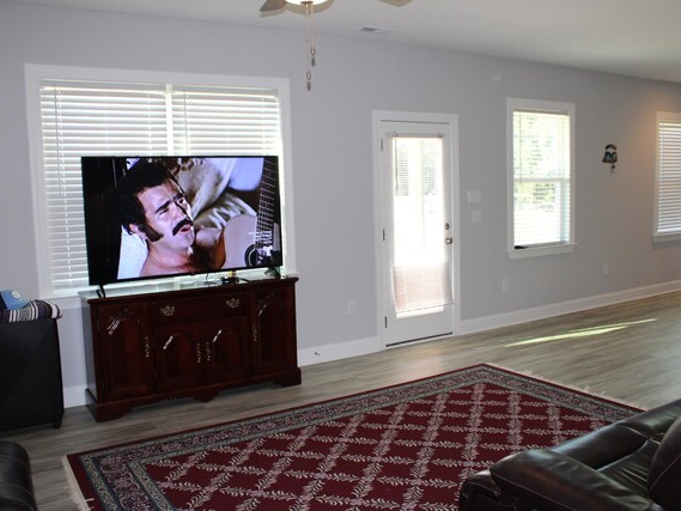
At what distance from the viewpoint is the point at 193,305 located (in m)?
4.07

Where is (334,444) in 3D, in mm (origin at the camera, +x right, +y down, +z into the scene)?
(-33, 1039, 3367)

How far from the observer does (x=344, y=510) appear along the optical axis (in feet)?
8.75

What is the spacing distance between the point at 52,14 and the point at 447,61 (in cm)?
341

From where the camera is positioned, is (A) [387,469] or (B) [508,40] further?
(B) [508,40]

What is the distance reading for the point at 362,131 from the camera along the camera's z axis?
5269mm

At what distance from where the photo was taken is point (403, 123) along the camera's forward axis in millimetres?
5502

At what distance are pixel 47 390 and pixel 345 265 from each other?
252 centimetres

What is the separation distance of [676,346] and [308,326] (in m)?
3.14

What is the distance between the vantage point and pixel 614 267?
7423mm

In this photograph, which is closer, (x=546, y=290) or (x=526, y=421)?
(x=526, y=421)

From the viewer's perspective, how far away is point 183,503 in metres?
2.76

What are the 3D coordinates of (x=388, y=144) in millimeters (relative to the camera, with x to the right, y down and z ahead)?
(423, -985, 5430)

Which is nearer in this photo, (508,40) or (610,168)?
(508,40)

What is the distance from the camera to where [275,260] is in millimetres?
4571

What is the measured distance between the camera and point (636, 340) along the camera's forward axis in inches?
216

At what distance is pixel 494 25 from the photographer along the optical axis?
4.94 metres

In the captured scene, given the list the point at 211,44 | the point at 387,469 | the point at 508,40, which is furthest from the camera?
the point at 508,40

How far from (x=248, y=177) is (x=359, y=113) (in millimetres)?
1340

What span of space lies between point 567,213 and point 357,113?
9.82ft

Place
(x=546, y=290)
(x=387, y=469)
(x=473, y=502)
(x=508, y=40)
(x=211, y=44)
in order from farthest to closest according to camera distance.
(x=546, y=290)
(x=508, y=40)
(x=211, y=44)
(x=387, y=469)
(x=473, y=502)

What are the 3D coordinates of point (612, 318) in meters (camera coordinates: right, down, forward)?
(2.84, 0.66, 6.46)

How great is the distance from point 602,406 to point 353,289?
7.27 ft
